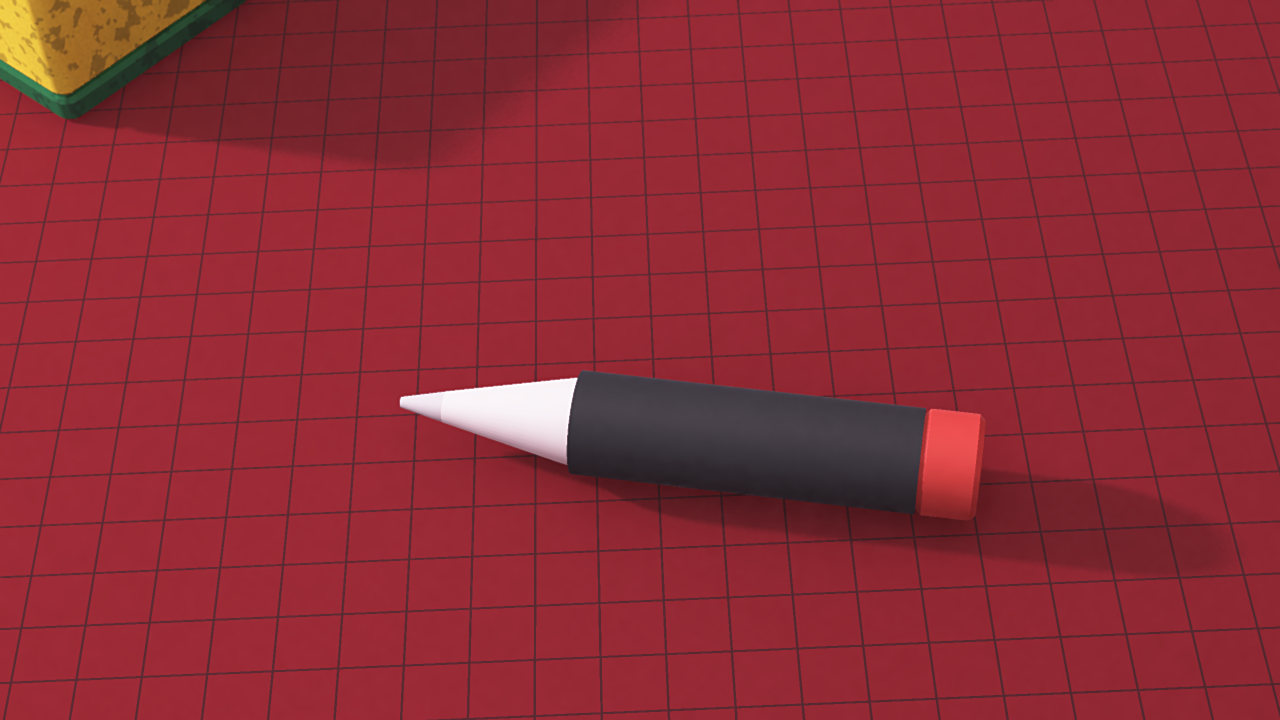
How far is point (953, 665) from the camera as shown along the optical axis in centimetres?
36.5

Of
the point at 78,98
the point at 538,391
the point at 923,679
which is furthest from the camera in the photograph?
the point at 78,98

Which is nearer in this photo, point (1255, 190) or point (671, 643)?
point (671, 643)

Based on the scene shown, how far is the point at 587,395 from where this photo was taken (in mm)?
383

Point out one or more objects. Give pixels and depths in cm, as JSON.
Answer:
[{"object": "marker", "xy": [733, 439], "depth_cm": 37.8}]

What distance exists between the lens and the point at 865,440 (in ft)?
1.23

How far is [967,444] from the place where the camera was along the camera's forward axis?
37.3 cm

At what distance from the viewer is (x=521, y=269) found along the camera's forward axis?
1.409 feet

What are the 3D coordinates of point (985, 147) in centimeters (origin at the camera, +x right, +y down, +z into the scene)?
(7.1, -4.3, 44.8)

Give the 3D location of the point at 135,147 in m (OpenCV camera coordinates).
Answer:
(-0.105, -0.044, 0.456)

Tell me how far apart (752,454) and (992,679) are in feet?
0.18

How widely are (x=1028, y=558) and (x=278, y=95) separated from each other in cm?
19.1

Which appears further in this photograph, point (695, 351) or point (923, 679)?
point (695, 351)

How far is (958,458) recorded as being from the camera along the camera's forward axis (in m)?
0.37

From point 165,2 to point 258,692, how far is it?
16.9 cm

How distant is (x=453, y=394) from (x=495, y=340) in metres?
0.03

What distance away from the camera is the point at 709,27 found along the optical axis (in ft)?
1.56

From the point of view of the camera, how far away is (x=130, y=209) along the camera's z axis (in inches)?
17.49
